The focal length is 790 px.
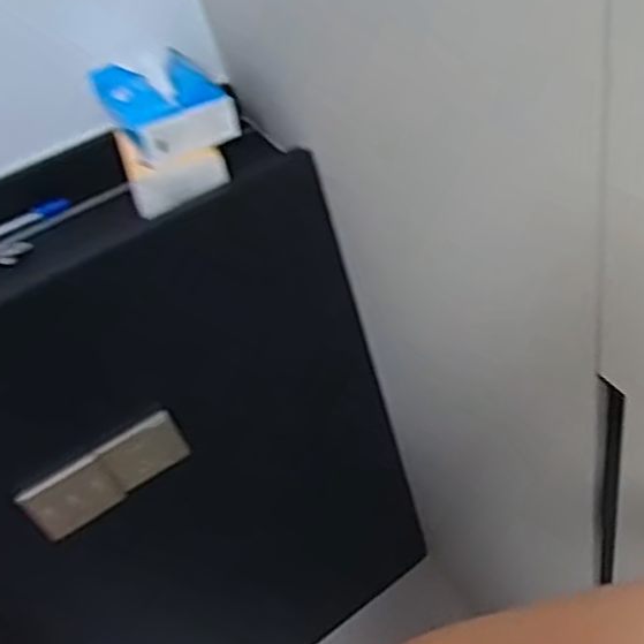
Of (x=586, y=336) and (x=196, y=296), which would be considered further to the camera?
(x=196, y=296)

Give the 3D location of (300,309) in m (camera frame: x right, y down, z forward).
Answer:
(-0.019, -0.021, 1.121)

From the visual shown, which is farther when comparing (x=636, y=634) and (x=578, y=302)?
(x=578, y=302)

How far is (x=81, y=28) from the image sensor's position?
95.0 centimetres

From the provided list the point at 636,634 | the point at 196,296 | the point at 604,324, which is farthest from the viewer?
the point at 196,296

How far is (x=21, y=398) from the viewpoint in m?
0.923

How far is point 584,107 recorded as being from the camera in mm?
834

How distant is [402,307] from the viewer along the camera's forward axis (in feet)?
3.280

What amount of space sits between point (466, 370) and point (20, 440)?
0.494 metres

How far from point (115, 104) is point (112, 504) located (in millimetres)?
468

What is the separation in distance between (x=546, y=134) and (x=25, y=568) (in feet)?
2.496

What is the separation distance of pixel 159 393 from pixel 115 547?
0.643 ft

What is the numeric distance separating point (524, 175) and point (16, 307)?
1.780ft

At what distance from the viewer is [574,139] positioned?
2.780 ft

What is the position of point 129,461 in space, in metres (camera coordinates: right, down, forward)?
(-0.209, 0.157, 1.008)

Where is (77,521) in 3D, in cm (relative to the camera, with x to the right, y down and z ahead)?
(-26.4, 22.4, 101.2)

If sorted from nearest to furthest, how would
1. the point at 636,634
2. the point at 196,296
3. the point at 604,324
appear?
the point at 636,634 → the point at 604,324 → the point at 196,296

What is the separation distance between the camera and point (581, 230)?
87.6 cm

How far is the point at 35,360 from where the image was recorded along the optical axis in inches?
35.72

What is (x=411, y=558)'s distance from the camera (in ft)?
5.006

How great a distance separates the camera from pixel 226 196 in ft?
2.963

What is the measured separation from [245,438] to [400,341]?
261 mm
